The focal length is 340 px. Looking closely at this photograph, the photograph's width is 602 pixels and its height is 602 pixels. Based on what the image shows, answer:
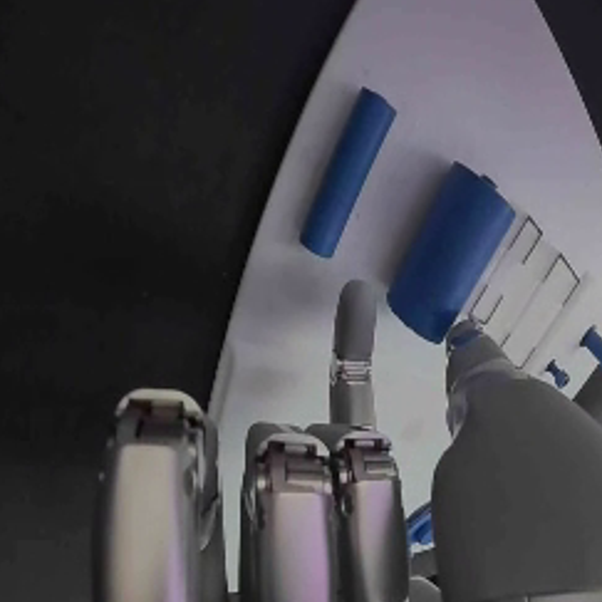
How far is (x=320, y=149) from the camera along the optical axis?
0.121 meters

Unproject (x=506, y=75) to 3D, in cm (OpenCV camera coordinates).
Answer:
(8.4, -8.7, 12.2)

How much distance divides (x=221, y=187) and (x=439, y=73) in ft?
0.292

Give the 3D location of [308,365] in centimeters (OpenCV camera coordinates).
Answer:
(0.3, 2.5, 16.1)

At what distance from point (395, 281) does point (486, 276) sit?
2.16 inches

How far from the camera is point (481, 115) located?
0.420 feet

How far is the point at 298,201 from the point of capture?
0.418 feet

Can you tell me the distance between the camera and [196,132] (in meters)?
0.111

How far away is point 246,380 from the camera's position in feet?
0.510

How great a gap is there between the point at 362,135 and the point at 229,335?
0.269 ft

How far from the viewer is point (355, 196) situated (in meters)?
0.118

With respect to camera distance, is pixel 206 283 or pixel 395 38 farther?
pixel 206 283

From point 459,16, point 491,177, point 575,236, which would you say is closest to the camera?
point 459,16

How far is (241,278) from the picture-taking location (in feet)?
0.446

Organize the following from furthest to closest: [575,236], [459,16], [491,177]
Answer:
[575,236]
[491,177]
[459,16]

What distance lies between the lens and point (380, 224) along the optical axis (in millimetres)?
141

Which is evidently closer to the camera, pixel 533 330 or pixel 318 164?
pixel 318 164

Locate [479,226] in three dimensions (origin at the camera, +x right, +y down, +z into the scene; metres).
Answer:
(0.069, -0.027, 0.121)

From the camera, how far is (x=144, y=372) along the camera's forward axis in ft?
0.466

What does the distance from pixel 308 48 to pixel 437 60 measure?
0.050 metres

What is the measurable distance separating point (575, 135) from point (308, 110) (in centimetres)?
15.4

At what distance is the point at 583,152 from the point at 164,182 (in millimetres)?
216

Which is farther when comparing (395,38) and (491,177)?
(491,177)
